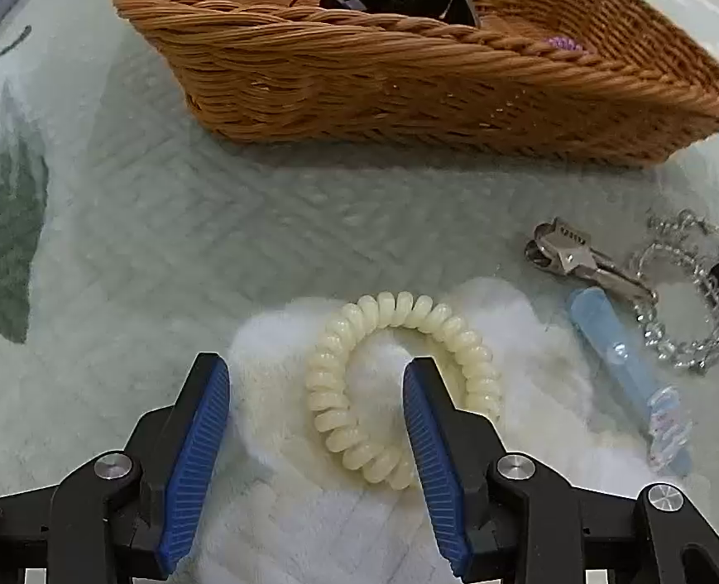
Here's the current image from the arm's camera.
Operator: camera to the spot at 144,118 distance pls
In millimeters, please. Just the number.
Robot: 176
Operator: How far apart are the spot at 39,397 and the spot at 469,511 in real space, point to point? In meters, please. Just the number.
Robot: 0.103
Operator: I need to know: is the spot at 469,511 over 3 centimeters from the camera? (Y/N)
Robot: Y
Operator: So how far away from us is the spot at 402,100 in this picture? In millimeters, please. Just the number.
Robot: 167
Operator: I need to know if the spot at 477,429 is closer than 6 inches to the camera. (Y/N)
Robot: Y
